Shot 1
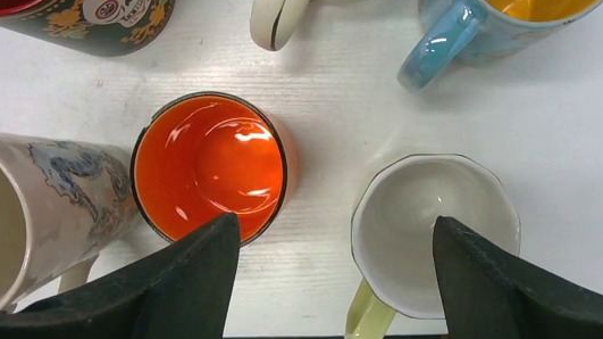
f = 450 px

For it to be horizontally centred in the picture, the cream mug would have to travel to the right.
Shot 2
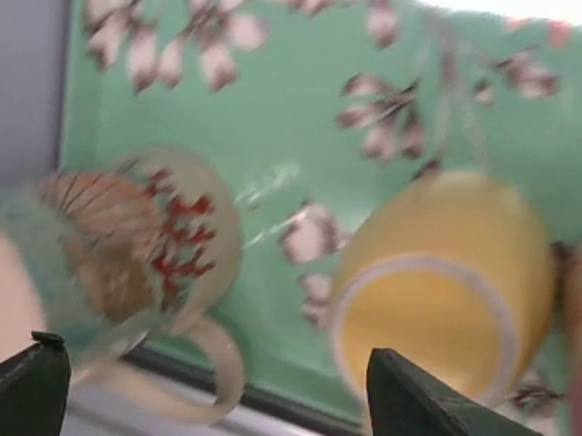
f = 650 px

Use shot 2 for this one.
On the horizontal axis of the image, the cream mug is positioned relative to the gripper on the left.
